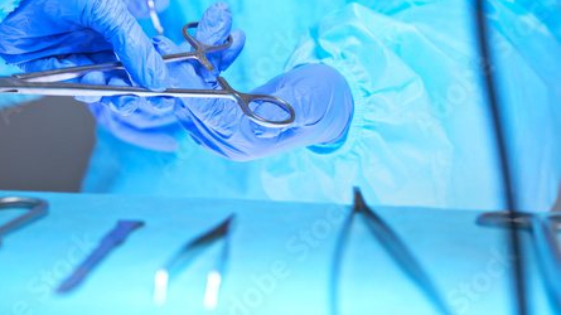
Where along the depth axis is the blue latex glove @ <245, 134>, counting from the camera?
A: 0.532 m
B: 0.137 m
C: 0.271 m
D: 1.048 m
A
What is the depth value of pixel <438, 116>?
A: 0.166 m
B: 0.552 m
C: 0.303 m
B
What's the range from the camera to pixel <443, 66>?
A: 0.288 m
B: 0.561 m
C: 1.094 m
B
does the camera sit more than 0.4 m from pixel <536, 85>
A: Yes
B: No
A
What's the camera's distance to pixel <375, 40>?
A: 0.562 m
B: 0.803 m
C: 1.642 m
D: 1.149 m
A
